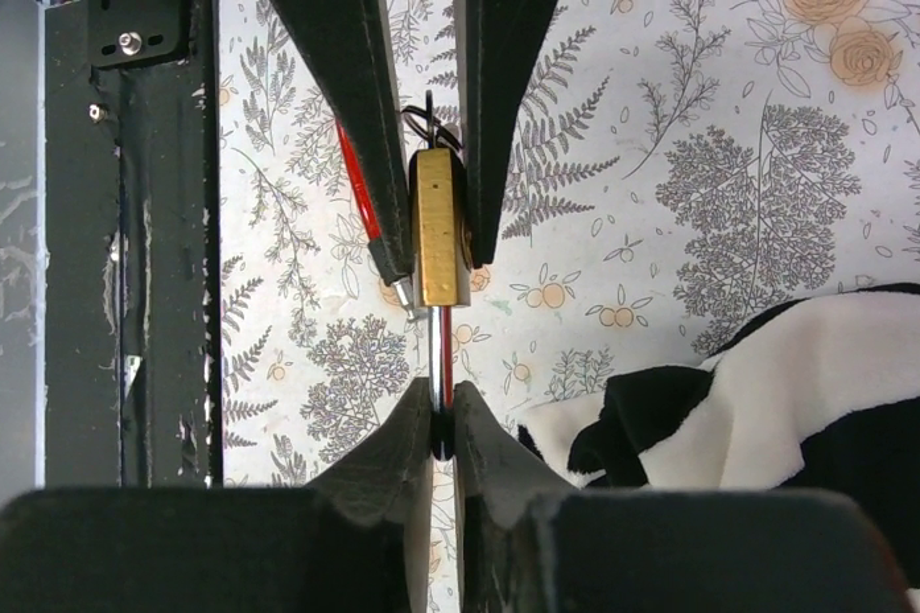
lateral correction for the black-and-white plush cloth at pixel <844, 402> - Right
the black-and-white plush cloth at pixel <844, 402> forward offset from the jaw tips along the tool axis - 1.0 inches
